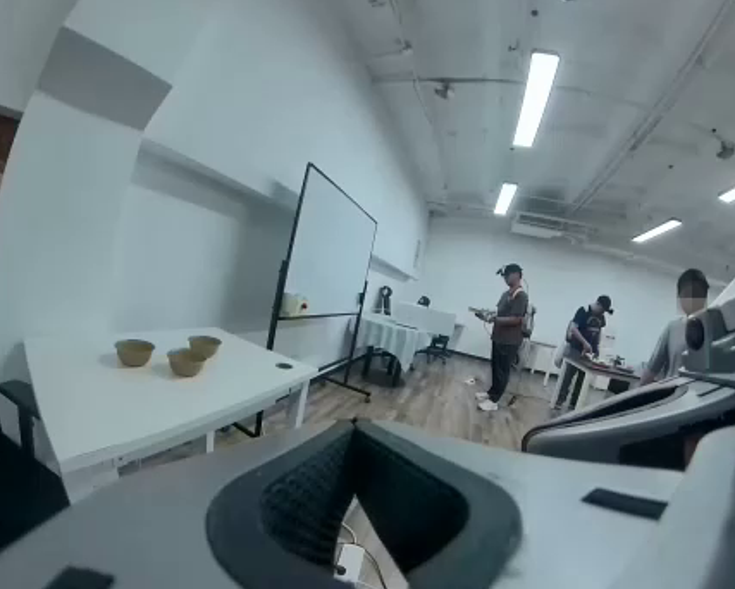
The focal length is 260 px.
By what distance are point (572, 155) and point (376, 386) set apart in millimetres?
3672

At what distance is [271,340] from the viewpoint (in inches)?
50.00

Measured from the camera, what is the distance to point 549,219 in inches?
165.84

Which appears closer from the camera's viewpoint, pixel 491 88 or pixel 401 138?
pixel 491 88

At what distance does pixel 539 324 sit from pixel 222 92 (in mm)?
5386

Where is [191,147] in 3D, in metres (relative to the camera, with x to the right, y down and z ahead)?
(-0.692, -0.595, 0.826)

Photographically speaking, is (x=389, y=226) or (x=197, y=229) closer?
(x=197, y=229)

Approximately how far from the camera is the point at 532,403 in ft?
9.426

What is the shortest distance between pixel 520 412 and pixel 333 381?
2111 mm

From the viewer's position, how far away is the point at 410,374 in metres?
3.220

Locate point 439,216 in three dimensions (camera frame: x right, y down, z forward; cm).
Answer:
(146.3, -157.0, 506.3)

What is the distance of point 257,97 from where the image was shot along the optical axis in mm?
1049

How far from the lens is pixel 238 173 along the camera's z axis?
3.512ft

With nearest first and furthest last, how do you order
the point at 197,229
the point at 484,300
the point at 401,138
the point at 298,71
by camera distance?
the point at 197,229
the point at 298,71
the point at 401,138
the point at 484,300

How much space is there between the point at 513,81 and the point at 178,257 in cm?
277.9

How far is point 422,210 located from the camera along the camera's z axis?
448.5 cm

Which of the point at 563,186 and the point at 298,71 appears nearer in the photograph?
the point at 298,71

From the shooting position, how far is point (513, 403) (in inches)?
110.53

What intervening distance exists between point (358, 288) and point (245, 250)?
41.27 inches

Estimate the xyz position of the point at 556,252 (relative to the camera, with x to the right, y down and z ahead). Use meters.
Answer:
(3.634, -0.799, 4.423)

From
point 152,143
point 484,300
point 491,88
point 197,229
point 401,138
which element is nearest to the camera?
point 152,143

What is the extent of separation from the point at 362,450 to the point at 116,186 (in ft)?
3.388

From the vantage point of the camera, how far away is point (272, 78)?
109.7 cm
